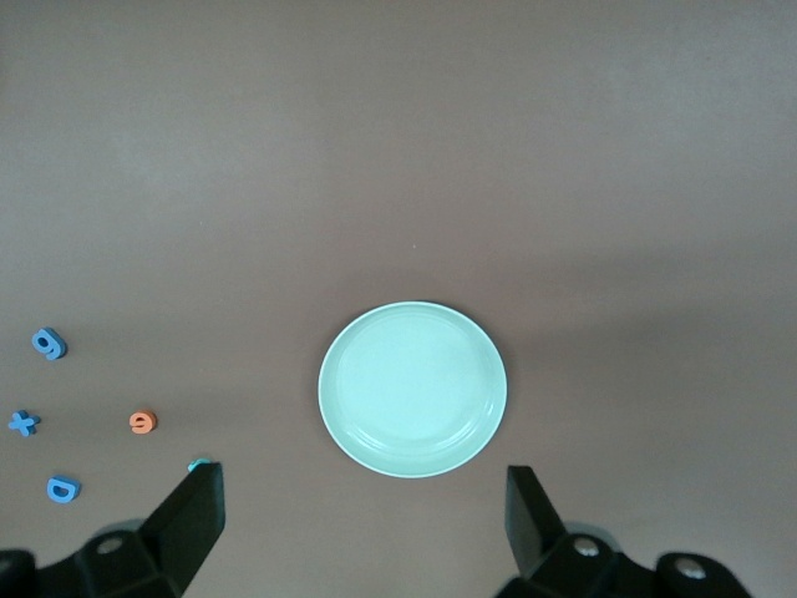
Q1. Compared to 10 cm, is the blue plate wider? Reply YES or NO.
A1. YES

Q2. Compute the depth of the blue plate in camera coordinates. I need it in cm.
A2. It's about 52.5 cm away.

